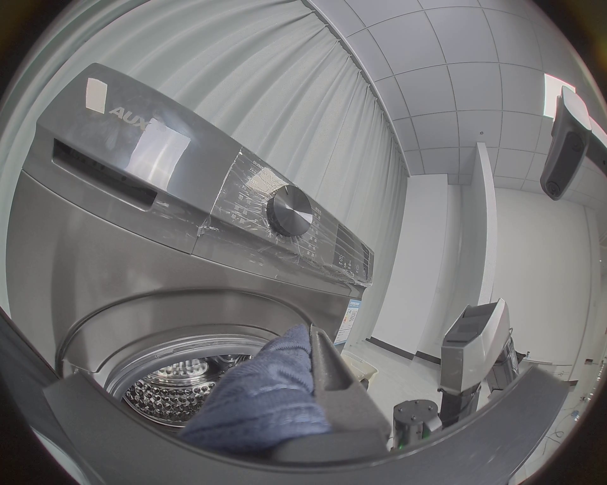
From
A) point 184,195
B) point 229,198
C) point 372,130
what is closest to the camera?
point 184,195

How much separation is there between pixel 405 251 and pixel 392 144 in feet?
5.329

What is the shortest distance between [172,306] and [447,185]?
3.493 meters

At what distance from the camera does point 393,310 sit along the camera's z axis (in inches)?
82.95

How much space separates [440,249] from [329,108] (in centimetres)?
233.4

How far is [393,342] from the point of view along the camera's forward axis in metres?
1.926

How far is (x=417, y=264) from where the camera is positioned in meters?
2.110

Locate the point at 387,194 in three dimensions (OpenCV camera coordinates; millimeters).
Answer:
(1059, -602, 1890)

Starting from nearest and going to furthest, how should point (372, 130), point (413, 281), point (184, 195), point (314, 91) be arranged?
point (184, 195)
point (314, 91)
point (372, 130)
point (413, 281)

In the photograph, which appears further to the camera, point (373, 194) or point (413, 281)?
point (413, 281)

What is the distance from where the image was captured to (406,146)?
2.078m

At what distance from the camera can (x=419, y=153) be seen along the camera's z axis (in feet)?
6.857

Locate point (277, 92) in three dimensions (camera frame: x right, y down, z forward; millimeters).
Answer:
(-147, -850, 722)

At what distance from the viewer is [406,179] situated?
8.585ft

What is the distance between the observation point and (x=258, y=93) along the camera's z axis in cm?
64.9

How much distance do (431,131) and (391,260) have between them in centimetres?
196.4

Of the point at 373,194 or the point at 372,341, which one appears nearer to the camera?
the point at 373,194

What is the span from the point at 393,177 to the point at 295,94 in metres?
1.815

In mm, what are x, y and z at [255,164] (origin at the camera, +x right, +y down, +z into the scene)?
(-51, -84, 164)

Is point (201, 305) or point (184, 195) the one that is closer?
point (184, 195)

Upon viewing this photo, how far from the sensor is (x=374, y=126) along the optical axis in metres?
1.537

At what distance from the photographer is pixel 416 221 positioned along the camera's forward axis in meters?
2.331

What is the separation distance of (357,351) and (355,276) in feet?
6.427
